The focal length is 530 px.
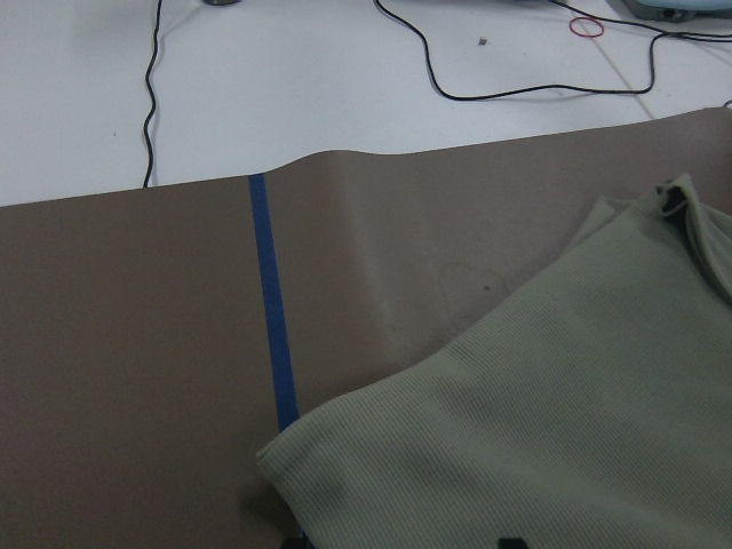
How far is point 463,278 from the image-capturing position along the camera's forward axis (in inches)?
12.12

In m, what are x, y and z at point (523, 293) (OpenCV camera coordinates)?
(0.087, 0.009, 0.297)

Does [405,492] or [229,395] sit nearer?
[405,492]

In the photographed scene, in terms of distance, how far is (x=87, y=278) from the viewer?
299 mm

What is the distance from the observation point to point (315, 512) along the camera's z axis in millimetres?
232

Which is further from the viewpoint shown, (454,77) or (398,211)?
(454,77)

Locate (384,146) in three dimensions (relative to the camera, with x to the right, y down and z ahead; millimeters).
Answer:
(18, -128, 521)

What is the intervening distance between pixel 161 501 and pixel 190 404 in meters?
0.04

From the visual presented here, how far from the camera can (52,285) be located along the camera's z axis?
0.30 metres

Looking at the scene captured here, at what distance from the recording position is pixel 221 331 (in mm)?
283

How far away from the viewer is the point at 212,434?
0.830 feet

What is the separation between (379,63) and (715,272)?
41.8cm

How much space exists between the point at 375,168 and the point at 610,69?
40.6 cm

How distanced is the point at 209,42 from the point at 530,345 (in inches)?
20.38

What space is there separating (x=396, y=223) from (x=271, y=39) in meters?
0.40

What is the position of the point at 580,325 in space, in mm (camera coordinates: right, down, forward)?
(117, 26, 291)

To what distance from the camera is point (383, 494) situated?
239 mm

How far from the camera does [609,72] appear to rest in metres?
0.60

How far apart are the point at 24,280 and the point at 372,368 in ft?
0.66

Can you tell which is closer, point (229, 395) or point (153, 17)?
point (229, 395)

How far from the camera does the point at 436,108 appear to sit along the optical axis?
1.828ft

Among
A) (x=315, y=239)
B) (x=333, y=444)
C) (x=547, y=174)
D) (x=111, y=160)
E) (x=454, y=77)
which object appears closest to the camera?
(x=333, y=444)

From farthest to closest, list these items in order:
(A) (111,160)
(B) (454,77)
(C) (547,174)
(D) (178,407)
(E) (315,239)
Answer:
(B) (454,77) > (A) (111,160) > (C) (547,174) > (E) (315,239) > (D) (178,407)
